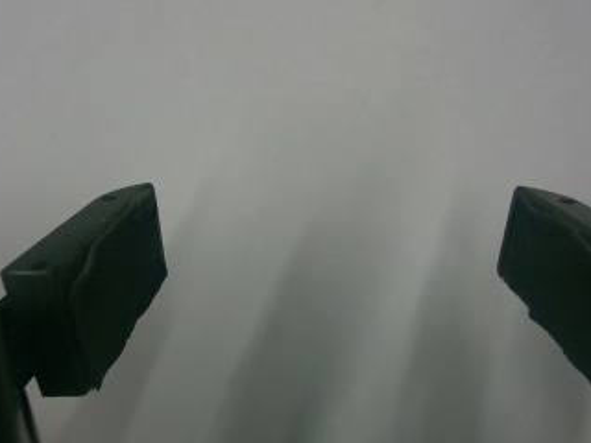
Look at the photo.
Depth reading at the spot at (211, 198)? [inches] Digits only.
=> 6.0
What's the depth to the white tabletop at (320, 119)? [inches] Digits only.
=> 6.3
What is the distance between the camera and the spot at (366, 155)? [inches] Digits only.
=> 5.9
